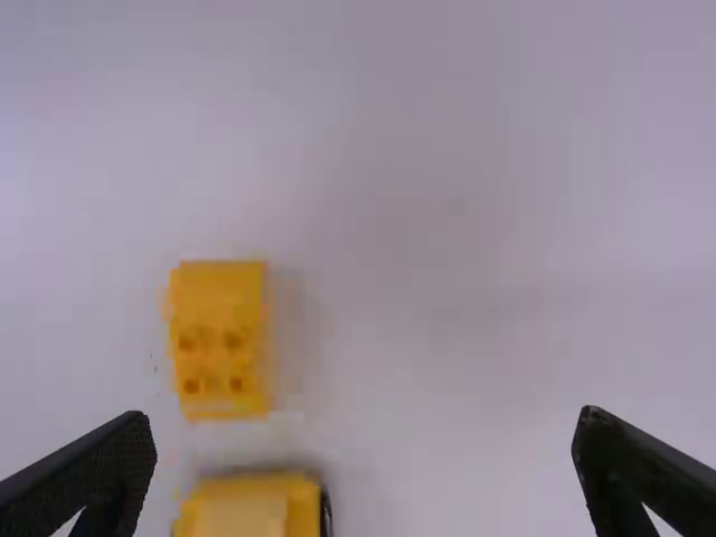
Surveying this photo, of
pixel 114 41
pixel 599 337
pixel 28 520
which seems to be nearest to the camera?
pixel 28 520

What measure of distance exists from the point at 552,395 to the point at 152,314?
0.159 m

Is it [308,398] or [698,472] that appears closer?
[698,472]

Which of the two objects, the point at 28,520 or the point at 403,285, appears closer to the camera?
the point at 28,520

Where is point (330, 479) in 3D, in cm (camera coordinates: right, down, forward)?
(-1.2, 8.5, 18.2)

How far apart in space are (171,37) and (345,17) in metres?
0.057

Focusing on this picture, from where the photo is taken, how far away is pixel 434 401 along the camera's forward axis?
0.175m

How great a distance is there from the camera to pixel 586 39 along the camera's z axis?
0.485ft

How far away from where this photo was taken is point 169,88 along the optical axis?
0.478 ft

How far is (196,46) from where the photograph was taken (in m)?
0.143

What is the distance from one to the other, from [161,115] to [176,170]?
0.018 meters

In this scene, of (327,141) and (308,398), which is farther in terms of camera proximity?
(308,398)

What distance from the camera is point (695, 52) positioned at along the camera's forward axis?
0.150 meters

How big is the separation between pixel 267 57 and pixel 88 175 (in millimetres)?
74

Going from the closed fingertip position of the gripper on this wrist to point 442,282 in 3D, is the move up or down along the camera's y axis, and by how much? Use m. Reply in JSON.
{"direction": "up", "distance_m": 0.032}

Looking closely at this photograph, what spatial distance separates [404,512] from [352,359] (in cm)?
7.5

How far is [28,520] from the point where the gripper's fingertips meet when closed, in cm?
5.8

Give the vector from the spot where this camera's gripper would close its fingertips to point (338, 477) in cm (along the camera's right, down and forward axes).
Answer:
(-0.9, 5.0, 8.7)

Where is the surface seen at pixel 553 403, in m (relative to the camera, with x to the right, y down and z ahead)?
(0.079, 0.053, 0.178)

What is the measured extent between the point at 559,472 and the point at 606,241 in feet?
0.328

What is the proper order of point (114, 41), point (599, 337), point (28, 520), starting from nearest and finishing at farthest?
point (28, 520)
point (114, 41)
point (599, 337)

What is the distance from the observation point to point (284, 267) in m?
0.161

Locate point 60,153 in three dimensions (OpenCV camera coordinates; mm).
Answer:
(-102, -41, 149)

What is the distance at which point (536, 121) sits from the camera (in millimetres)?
153

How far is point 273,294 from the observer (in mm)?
163

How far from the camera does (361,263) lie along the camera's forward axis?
0.162m

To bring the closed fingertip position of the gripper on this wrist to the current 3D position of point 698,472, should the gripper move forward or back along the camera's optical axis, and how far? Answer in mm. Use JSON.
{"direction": "back", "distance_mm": 31}
